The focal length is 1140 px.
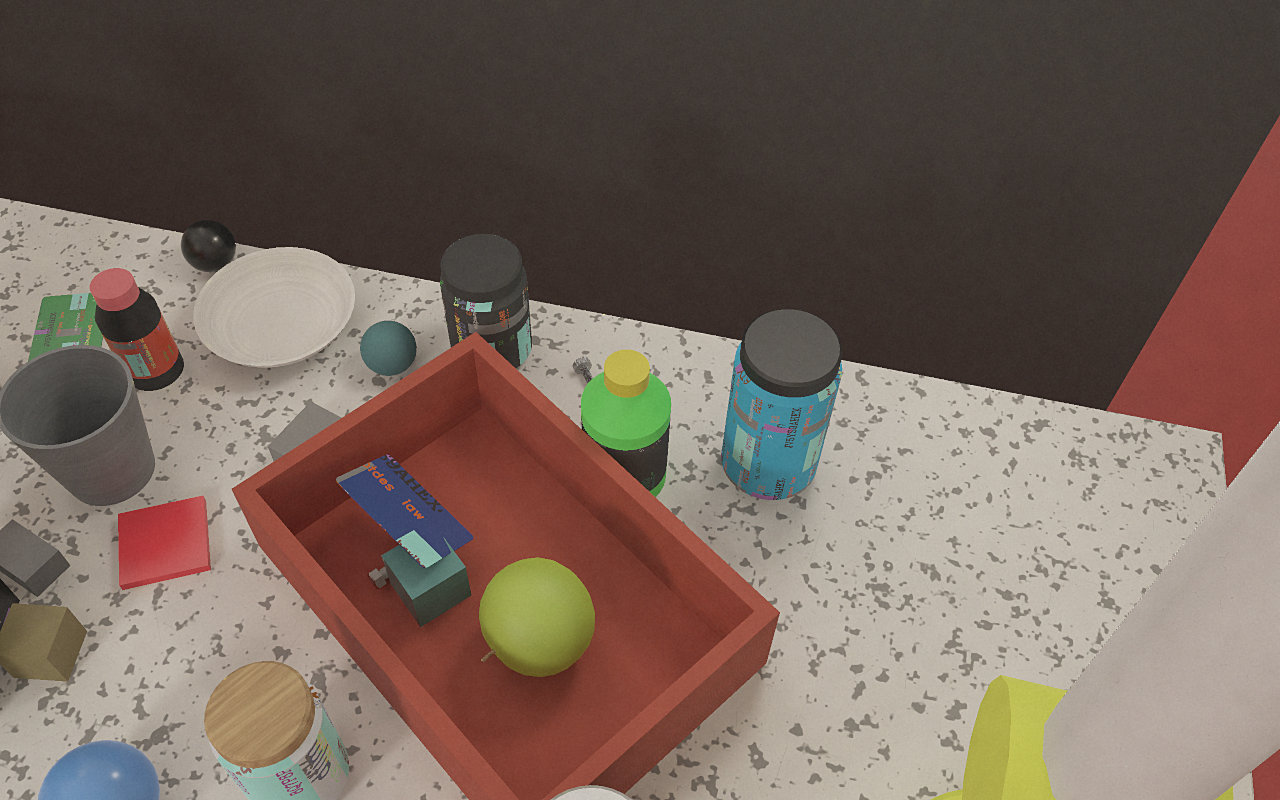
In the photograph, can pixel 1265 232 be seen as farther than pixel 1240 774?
Yes

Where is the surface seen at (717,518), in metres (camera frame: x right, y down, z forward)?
(0.056, 0.085, 0.824)

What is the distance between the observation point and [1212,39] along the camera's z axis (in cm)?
88.3

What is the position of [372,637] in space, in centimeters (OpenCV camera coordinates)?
(-15.9, 14.2, 68.2)

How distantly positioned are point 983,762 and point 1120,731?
0.387 ft

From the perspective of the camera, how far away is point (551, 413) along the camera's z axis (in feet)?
2.572

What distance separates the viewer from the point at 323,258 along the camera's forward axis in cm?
93.2

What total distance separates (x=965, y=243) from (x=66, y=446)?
2.608ft

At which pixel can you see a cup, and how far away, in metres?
(73,411), 0.821 metres

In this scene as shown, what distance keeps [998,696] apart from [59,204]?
127.5cm

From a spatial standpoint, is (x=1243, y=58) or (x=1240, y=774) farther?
(x=1243, y=58)

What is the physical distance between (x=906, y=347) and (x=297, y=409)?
0.661 m

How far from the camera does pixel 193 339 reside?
0.912 meters

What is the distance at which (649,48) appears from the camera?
3.313 ft

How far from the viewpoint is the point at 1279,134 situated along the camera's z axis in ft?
6.921

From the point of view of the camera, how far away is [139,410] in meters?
0.790

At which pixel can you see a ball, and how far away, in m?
(388,348), 0.863 m

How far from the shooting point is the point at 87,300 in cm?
93.3

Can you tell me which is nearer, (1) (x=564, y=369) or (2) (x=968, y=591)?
(2) (x=968, y=591)
